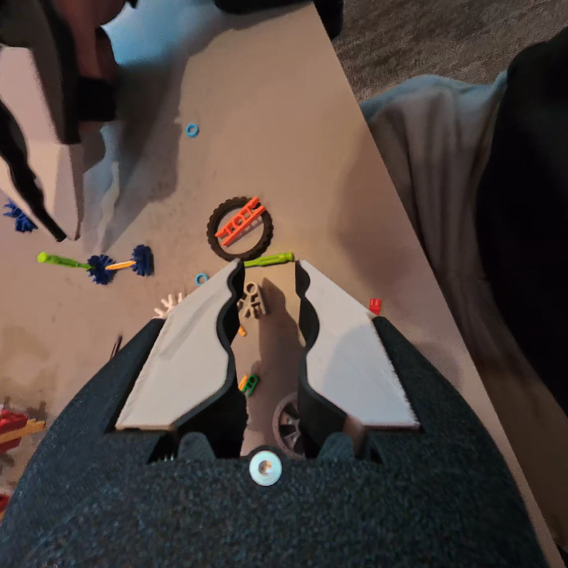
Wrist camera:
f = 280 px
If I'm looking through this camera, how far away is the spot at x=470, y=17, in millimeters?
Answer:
937
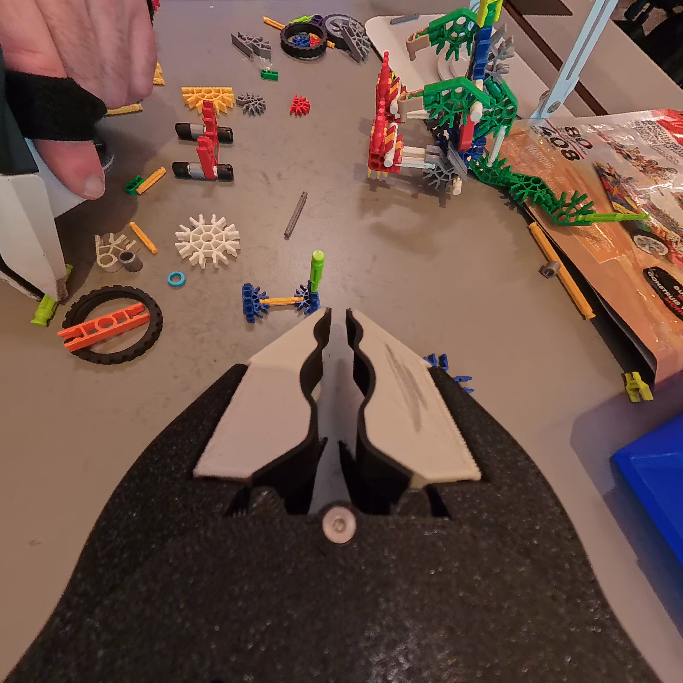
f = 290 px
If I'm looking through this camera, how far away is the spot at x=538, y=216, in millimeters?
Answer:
229
